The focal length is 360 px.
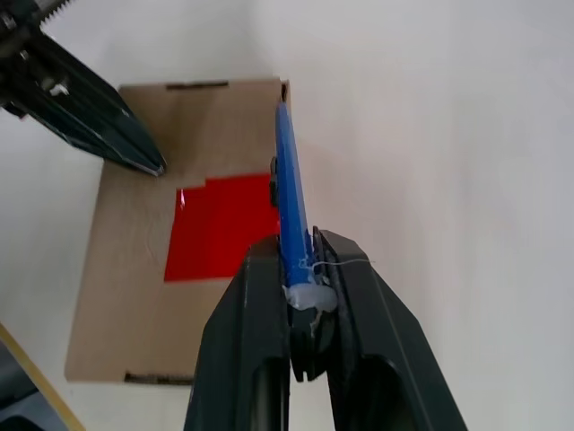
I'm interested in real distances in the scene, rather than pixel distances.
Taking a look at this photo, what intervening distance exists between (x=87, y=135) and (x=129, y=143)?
16mm

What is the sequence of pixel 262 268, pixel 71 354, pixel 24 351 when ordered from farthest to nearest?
pixel 24 351, pixel 71 354, pixel 262 268

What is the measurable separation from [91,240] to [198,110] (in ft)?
0.242

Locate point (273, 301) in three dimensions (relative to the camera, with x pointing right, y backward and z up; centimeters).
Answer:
(-0.2, -6.3, -1.5)

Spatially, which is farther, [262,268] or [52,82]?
[52,82]

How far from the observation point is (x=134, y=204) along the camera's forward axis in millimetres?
152

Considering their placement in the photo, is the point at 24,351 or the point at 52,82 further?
the point at 24,351

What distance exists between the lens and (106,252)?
5.71 inches

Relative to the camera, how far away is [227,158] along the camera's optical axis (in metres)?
0.154

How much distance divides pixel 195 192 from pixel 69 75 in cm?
6.8

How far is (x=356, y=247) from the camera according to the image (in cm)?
8.1

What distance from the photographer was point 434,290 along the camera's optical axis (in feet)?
0.655

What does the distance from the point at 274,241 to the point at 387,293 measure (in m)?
0.029

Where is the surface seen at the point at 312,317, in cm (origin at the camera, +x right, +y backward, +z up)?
(0.6, -6.5, -1.9)

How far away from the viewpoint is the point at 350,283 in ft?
0.223

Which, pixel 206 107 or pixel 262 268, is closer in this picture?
pixel 262 268

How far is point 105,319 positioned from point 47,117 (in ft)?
0.273

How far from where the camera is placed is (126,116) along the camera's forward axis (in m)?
0.143

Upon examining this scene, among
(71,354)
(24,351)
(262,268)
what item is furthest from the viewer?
(24,351)

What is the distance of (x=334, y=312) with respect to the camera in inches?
2.60

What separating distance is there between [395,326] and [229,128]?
4.77 inches

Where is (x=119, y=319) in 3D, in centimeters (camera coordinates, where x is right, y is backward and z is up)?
(-6.2, -13.4, -4.0)

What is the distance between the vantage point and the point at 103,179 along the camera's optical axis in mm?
158
